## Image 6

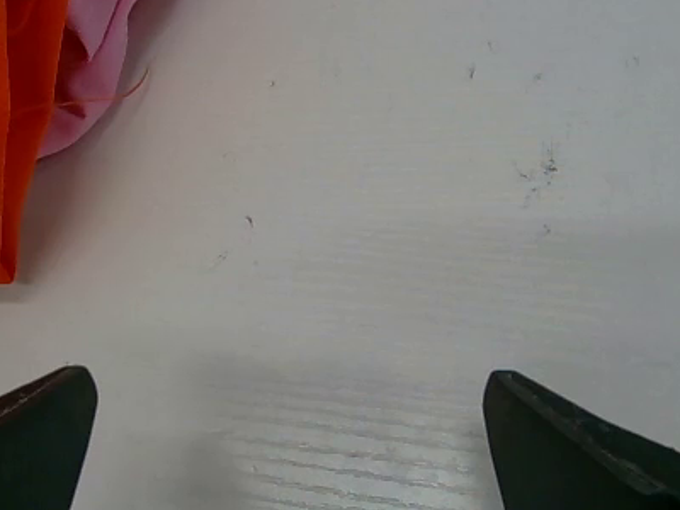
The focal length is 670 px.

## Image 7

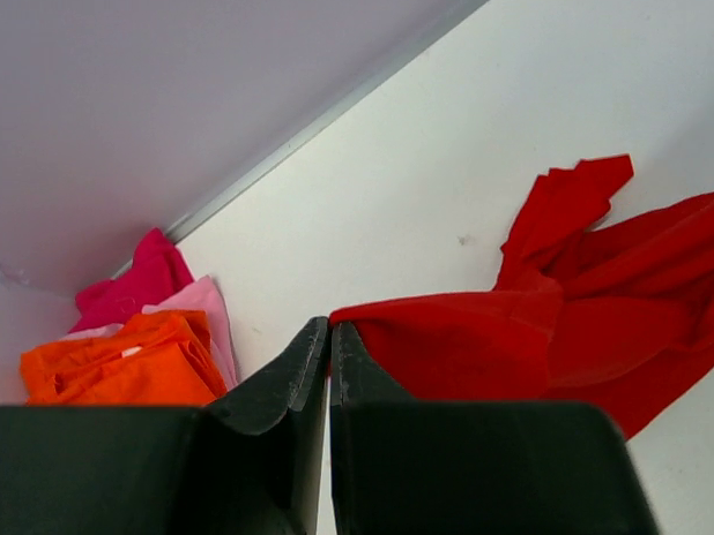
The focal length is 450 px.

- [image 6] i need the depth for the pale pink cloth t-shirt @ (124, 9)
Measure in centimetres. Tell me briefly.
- Somewhere near 23.5 centimetres.
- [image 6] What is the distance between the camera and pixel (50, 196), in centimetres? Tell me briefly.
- It's about 23.1 centimetres away.
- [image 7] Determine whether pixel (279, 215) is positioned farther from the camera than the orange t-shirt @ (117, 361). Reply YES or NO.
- YES
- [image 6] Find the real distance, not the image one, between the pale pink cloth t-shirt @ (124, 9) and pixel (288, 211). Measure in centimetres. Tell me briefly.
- Looks like 9.5 centimetres.
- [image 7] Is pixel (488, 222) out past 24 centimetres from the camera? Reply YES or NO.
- YES
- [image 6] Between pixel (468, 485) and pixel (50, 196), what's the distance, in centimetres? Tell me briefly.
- My estimate is 16.9 centimetres.
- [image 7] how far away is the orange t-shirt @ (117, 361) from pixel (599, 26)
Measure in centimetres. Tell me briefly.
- It's about 71.3 centimetres.
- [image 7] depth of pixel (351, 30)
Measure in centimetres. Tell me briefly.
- The camera is 58.1 centimetres from pixel (351, 30).
